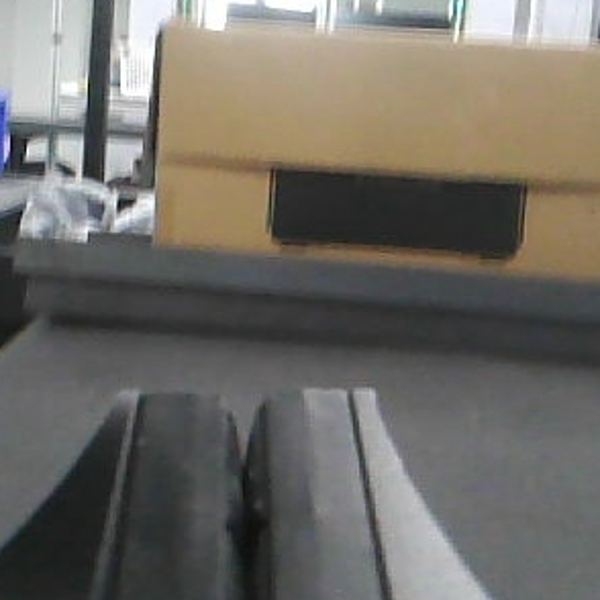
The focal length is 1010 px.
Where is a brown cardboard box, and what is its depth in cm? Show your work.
Position in the image: (537, 127)
Endpoints: (393, 261), (408, 35)
Apparent span = √((408 − 393)² + (261 − 35)²) = 226 px
Physical span ≈ 21.8 cm
Depth = focal length × physical span ÷ apparent span = 1010 × 21.8 ÷ 226 = 97.4 cm
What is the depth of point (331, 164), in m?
0.956
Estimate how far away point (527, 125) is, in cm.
94.5
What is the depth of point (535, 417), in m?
0.793
